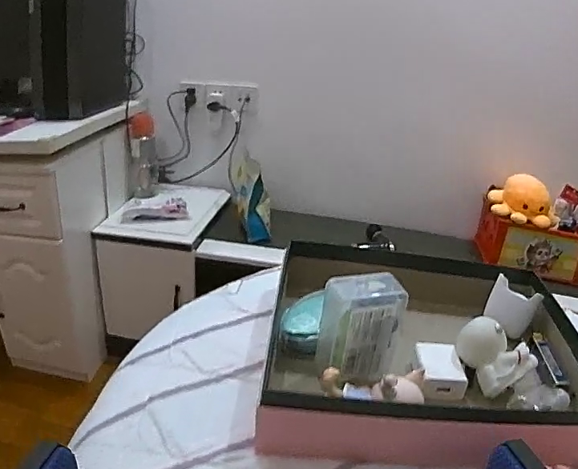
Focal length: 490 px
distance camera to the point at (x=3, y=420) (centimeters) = 115
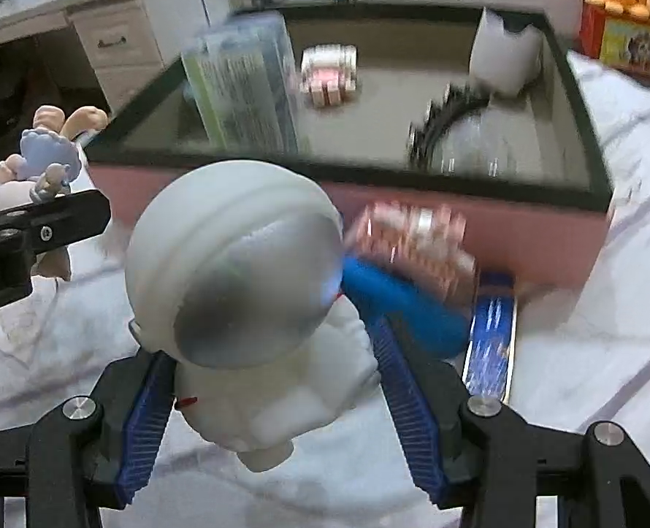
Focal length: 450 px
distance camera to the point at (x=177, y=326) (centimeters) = 7
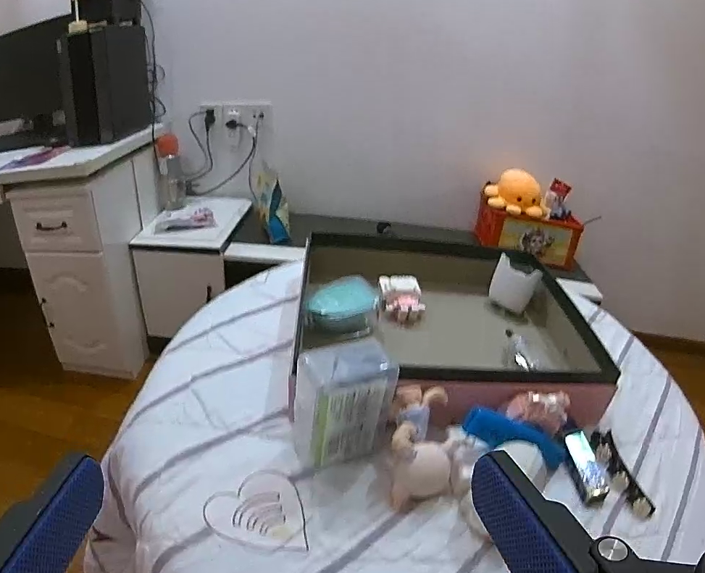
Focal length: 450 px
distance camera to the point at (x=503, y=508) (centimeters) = 9
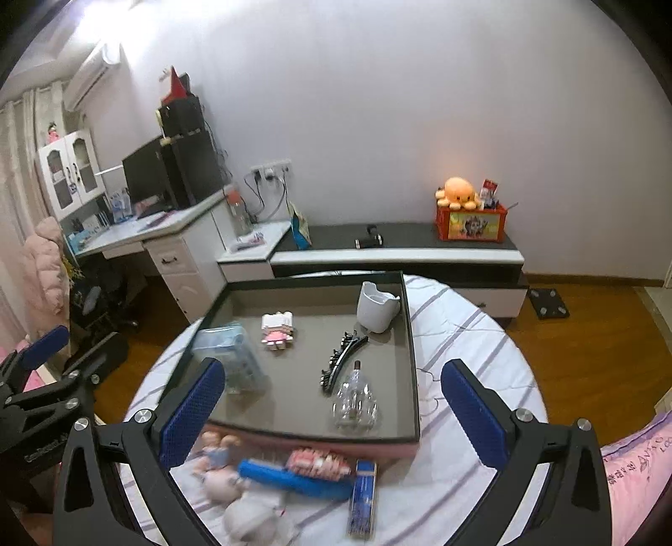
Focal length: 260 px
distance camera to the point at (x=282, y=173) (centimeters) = 129
